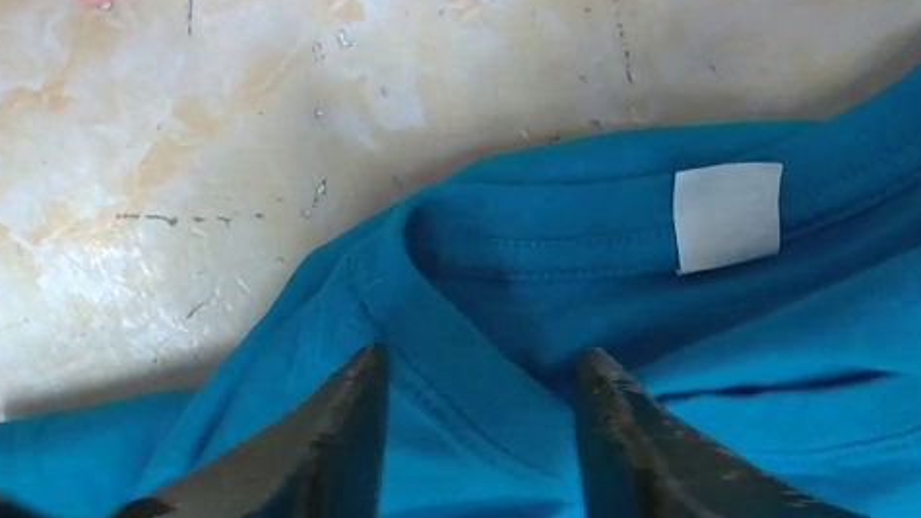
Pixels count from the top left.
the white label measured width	25 mm
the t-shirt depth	154 mm
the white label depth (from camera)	176 mm
